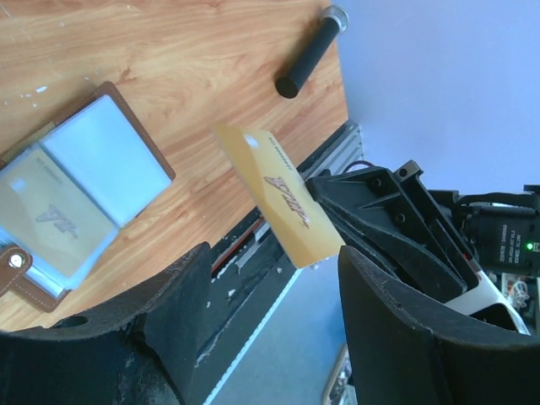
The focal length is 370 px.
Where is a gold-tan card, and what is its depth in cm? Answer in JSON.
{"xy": [296, 218], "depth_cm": 18.0}
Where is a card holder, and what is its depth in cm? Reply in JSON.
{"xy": [3, 267], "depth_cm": 23.6}
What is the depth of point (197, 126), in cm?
40.2
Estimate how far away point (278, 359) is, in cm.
56.7
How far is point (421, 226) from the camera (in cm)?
23.5
